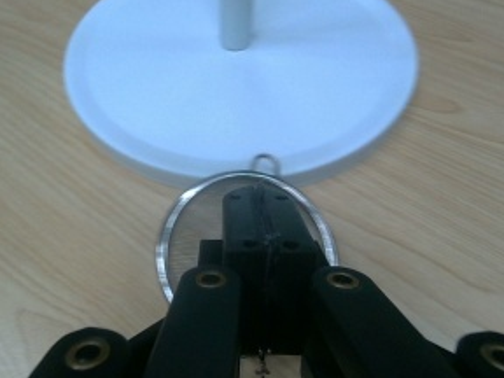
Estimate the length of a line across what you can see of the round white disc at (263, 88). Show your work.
True size ≈ 19.1 cm
Edge pixels: (65, 88), (413, 88)
Size in pixels = 413 - 65 = 348 px
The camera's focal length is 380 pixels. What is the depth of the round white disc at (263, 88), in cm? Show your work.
Distance from the camera = focal length · true size / size in pixels = 380 · 19.1 / 348 = 20.9 cm
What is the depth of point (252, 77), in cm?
21.4
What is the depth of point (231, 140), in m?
0.191
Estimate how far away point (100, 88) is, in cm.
21.4
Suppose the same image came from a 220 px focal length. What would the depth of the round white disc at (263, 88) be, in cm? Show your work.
Distance from the camera = focal length · true size / size in pixels = 220 · 19.1 / 348 = 12.1 cm
